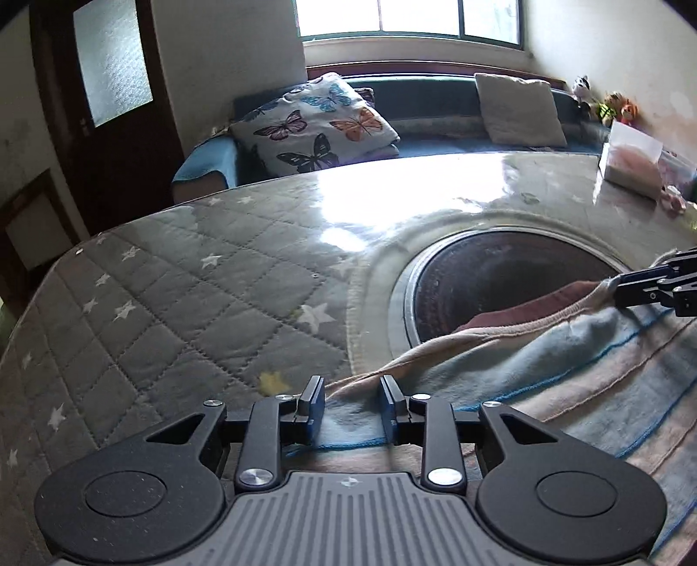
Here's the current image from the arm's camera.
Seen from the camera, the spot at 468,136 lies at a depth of 1.636 meters.
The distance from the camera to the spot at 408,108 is 1.520 meters.
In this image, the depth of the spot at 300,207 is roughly 0.352 meters.
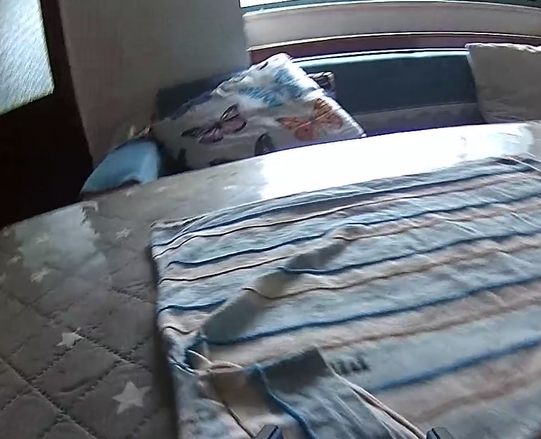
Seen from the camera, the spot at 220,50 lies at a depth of 1.944 meters.
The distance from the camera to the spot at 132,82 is 1.919 meters.
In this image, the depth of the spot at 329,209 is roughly 0.436 meters.
